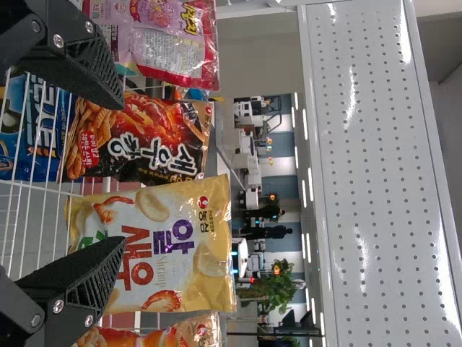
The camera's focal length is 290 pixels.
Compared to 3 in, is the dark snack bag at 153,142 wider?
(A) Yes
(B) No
A

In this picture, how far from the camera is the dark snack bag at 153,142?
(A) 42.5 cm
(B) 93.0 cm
A

